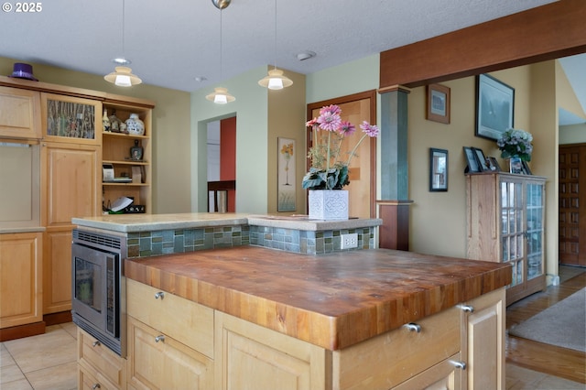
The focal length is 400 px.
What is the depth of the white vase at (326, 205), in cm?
214.3
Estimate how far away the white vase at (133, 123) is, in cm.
446.1
